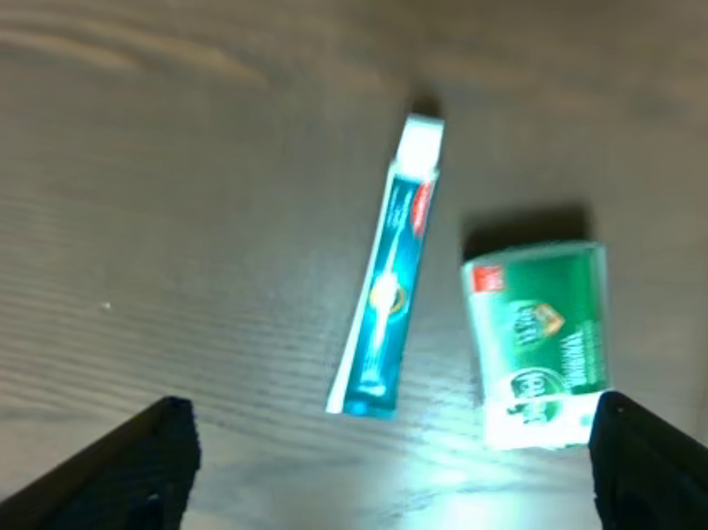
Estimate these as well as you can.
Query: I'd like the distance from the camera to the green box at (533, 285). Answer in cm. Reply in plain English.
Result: The distance between the lens and the green box at (533, 285) is 21.9 cm.
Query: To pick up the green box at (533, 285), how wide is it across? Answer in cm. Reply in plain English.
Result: The estimated width of the green box at (533, 285) is 5.0 cm.
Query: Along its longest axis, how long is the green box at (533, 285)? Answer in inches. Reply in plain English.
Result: Tip to tip, the green box at (533, 285) measures about 3.4 in.
